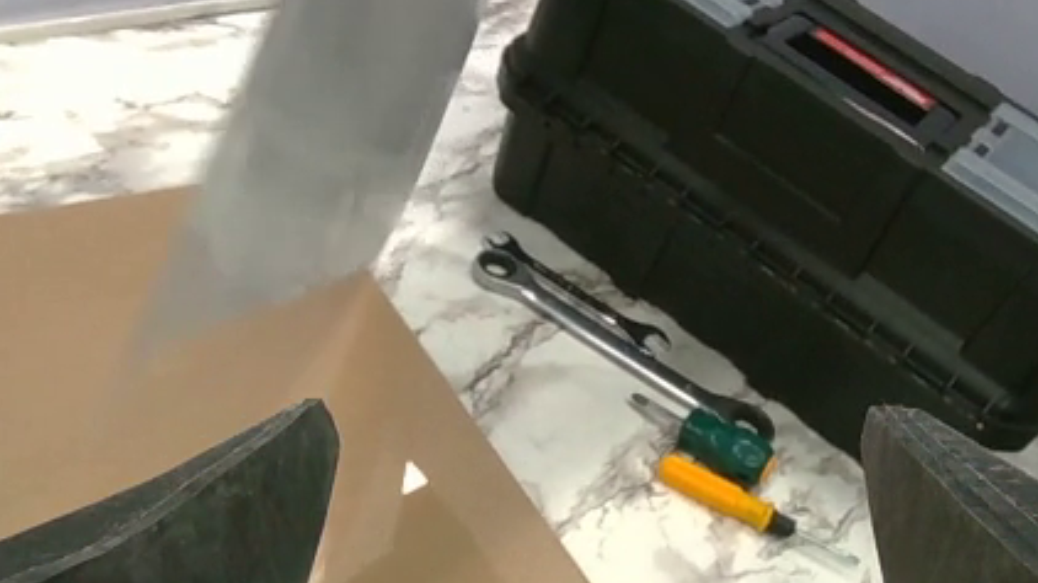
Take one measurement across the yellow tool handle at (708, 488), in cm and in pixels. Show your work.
True size: about 7.6 cm
Endpoints: (660, 464), (774, 521)
Size in the image = sqrt((774 - 660)^2 + (521 - 464)^2) = 127 px
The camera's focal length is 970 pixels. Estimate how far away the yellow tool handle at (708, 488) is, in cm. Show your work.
Distance from the camera = focal length * true size / size in the image = 970 * 7.6 / 127 = 58.0 cm
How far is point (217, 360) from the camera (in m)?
0.533
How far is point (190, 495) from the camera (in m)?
0.104
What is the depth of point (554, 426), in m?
0.587
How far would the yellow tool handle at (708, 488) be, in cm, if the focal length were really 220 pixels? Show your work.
Distance from the camera = focal length * true size / size in the image = 220 * 7.6 / 127 = 13.2 cm
